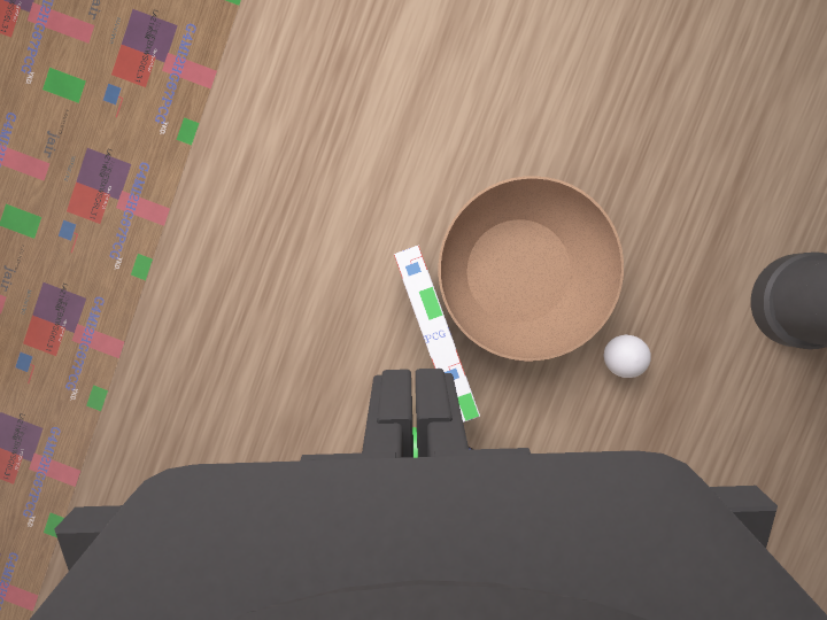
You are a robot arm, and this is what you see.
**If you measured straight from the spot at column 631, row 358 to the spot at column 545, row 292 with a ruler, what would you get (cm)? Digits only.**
9.6

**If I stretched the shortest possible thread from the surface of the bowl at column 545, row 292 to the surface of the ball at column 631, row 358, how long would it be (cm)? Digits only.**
3.7

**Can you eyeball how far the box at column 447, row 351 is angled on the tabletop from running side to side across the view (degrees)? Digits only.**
70

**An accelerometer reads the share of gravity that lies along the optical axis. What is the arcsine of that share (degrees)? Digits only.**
87

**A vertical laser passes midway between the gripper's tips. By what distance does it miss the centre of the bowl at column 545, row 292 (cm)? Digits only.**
10.2

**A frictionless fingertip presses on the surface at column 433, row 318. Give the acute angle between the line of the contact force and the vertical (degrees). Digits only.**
0

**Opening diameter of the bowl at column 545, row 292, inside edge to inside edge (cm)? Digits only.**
15.2

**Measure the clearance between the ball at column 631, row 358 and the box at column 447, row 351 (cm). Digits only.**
12.8

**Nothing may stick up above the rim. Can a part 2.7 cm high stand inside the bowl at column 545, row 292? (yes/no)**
Yes

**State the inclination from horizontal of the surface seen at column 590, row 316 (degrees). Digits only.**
67

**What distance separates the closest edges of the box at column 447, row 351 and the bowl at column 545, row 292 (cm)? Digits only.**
0.4

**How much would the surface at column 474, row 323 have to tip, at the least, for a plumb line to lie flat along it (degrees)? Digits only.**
32

